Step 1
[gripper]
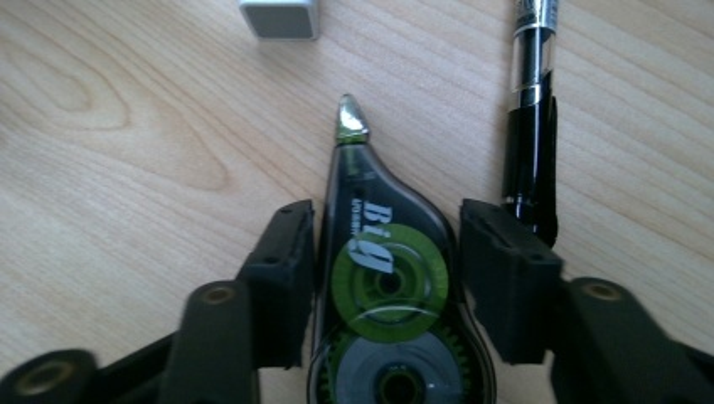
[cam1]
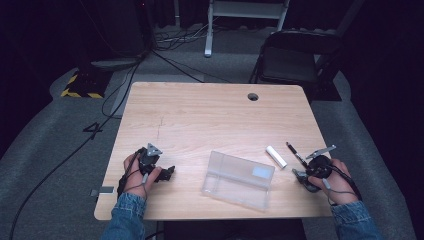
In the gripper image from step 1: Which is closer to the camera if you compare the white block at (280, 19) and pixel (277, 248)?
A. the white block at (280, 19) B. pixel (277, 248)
B
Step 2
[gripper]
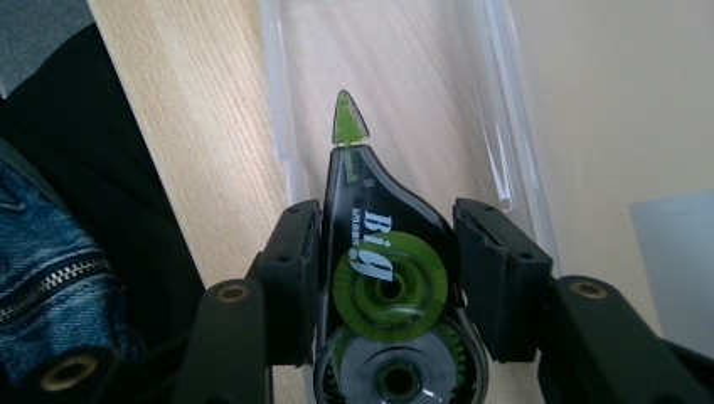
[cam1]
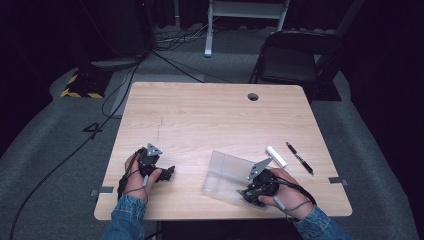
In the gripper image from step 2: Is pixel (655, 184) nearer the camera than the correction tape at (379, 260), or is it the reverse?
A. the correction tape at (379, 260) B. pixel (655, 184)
A
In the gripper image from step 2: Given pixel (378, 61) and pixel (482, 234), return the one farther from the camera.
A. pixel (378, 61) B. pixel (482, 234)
A
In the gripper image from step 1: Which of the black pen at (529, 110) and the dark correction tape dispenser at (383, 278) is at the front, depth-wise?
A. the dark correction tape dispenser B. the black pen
A
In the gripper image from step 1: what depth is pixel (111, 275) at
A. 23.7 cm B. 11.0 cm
B
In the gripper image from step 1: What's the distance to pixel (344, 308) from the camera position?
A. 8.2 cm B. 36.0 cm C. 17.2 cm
A
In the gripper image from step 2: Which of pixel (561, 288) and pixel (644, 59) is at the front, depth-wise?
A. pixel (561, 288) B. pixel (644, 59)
A
